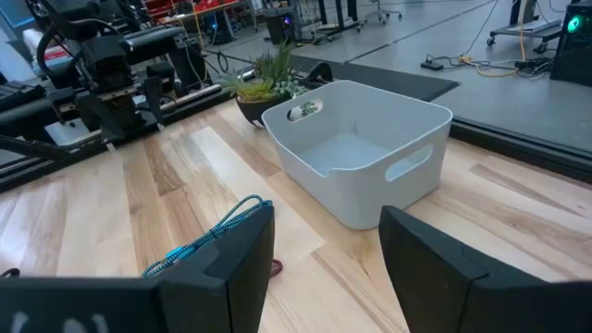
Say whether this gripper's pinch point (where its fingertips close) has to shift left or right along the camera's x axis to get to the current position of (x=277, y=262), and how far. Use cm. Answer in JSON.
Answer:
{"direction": "left", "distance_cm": 3.1}

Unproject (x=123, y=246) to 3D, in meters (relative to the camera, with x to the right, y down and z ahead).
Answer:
(-0.211, 0.094, 0.356)

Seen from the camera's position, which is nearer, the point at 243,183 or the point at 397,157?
the point at 397,157

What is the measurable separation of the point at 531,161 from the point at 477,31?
151.09 inches

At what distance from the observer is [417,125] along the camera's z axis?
32.7 centimetres

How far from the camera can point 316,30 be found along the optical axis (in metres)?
4.680

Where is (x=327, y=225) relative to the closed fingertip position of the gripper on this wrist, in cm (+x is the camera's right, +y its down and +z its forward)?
(1.8, 4.1, 20.4)

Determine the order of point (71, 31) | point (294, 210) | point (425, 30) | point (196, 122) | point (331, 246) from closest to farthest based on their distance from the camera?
1. point (331, 246)
2. point (294, 210)
3. point (71, 31)
4. point (196, 122)
5. point (425, 30)

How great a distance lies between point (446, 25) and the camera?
3.856 metres

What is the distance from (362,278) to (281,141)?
220 mm

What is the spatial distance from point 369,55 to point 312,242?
11.853 feet

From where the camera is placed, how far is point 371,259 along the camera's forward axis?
0.267 m

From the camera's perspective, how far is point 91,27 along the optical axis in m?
0.444

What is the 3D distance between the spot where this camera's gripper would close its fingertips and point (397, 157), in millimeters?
165

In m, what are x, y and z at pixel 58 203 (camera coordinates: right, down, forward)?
(-0.390, 0.058, 0.481)

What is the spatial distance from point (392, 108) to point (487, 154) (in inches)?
4.83

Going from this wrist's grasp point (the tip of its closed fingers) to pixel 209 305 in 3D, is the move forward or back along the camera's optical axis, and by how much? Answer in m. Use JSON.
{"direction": "back", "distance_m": 0.059}

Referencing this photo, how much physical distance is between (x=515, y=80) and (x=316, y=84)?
235.2cm

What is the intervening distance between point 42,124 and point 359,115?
950mm

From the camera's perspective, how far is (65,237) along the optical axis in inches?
15.71

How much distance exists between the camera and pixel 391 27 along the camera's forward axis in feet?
14.404

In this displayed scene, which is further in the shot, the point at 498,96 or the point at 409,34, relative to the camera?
the point at 409,34

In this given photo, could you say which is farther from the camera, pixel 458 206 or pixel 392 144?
pixel 392 144

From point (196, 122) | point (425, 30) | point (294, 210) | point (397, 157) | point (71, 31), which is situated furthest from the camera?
point (425, 30)

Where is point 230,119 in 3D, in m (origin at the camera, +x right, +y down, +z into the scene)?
(-0.142, -0.098, 0.617)

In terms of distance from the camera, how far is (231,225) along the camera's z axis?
33.2cm

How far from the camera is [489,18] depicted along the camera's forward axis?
3597 mm
